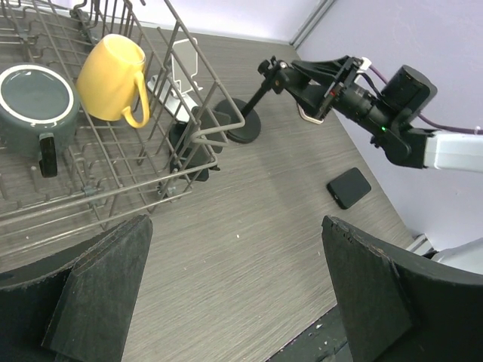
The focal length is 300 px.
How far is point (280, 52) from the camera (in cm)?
90.4
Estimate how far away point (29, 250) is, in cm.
36.0
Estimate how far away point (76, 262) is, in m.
0.083
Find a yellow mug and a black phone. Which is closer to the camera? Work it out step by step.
Yellow mug: at (111, 77), depth ≈ 38.8 cm
Black phone: at (351, 186), depth ≈ 74.5 cm
Depths: 38.8 < 74.5
Closer to the camera: yellow mug
